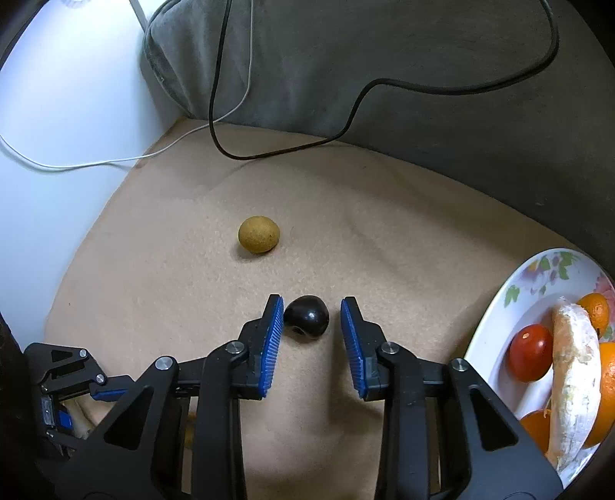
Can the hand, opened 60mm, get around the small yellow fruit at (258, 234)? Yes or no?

yes

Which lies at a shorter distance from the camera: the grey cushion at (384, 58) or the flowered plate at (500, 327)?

the flowered plate

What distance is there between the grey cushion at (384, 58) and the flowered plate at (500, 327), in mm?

168mm

